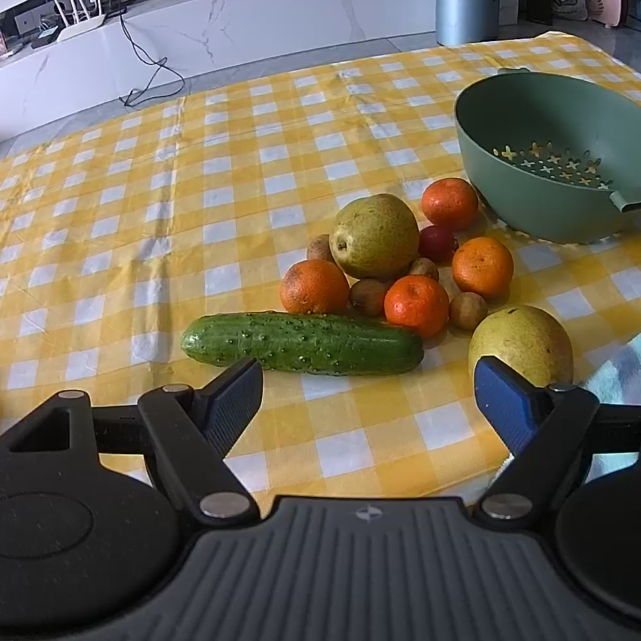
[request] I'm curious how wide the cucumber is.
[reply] 3.6 cm
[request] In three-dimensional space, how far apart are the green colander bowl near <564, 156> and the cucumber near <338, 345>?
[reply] 32.0 cm
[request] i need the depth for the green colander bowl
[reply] 45.9 cm
